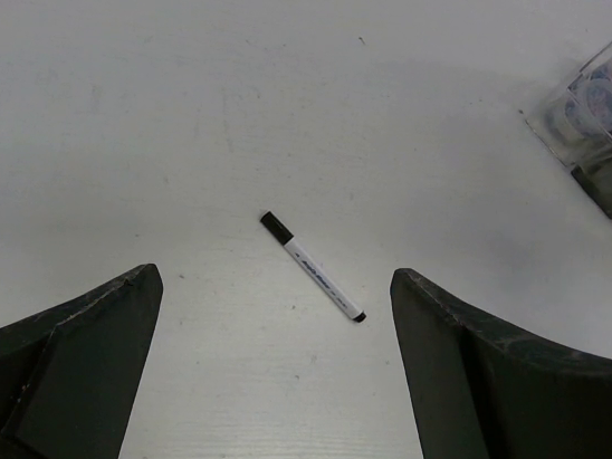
Let me know the depth of the spot at [486, 152]. Report lengths in inches. No need to be exact. Answer in JSON.
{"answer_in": 19}
Let me know the depth of the spot at [144, 420]. Report lengths in inches. No need to be exact. Answer in JSON.
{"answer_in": 12}
Let me know the depth of the spot at [292, 126]. Report lengths in inches. No need to be exact. Answer in JSON.
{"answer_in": 16}
Let me know the depth of the spot at [188, 230]. Report lengths in inches. No need to be exact. Answer in JSON.
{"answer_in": 14}
